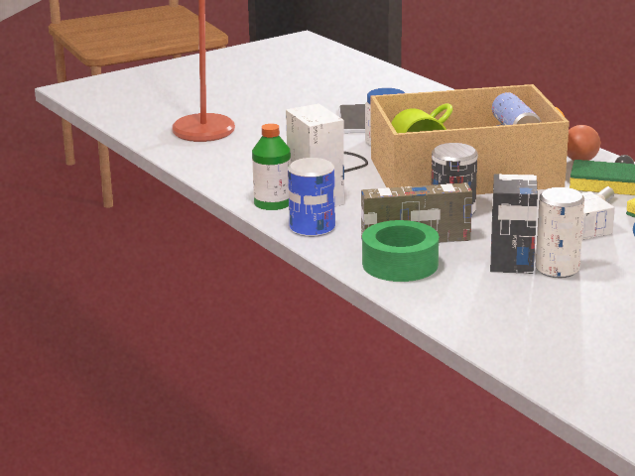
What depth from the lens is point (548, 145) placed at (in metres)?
2.288

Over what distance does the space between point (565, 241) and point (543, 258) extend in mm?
45

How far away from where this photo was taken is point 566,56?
5.219 meters

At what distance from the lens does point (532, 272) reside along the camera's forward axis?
2.030m

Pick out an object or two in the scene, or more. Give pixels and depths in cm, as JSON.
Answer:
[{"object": "can", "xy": [560, 232], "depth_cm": 198.2}, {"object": "bottle", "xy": [271, 170], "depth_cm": 223.1}]

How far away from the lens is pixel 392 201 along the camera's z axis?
2.095m

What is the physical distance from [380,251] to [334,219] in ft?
0.635

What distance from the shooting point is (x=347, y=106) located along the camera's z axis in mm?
2696

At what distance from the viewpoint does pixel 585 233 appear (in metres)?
2.133

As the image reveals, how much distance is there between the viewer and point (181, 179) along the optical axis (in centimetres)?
239.1

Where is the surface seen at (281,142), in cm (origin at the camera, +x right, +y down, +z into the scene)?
(-6.0, -15.8, 223.4)

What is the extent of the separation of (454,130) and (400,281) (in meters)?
0.353

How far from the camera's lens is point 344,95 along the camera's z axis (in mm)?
2781

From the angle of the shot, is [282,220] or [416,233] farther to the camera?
[282,220]

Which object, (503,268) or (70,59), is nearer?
(503,268)

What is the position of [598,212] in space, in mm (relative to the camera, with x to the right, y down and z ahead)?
(442, -40, 2127)

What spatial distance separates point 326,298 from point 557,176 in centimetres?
121.1
